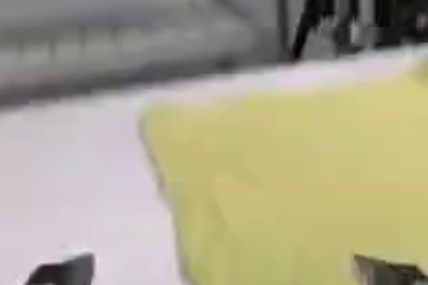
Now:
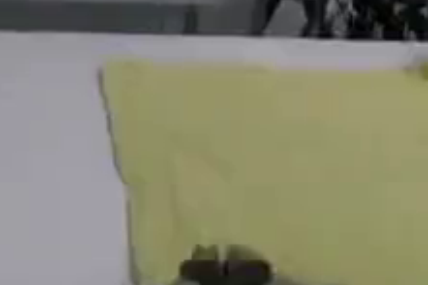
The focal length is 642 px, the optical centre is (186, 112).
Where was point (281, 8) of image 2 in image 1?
[309, 40]
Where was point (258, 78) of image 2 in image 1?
[281, 104]
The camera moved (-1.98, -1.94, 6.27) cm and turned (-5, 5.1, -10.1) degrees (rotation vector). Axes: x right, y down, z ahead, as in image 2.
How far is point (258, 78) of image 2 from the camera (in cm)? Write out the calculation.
In image 1: (281, 104)
Lens distortion: small
Corrected for the turn = (281, 104) rotated by (5, -5.1, 10.1) degrees = (229, 60)
Parallax in x = 229 - 258 = -29 px
Pixels from centre = 229 - 186 = 43 px
Depth = (focal length · move right - pixels from centre · move ahead) / parallax = (642 · (-1.98) - 43 · 6.27) / (-29) = (-1271.16 - 269.61) / (-29) = -1540.77 / (-29) = 53.1 cm
